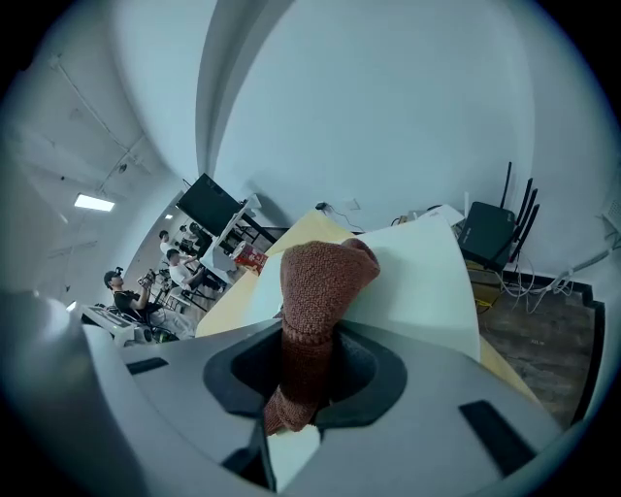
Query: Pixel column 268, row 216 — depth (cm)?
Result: 205.1 centimetres
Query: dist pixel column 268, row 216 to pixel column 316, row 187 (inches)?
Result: 49.5 inches
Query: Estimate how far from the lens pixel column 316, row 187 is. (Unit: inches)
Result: 38.1 inches
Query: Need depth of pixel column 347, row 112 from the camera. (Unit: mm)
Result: 448 millimetres
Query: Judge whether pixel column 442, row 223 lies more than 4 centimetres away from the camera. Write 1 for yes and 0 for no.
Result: 1
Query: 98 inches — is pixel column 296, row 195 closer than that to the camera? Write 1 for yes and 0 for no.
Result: 1
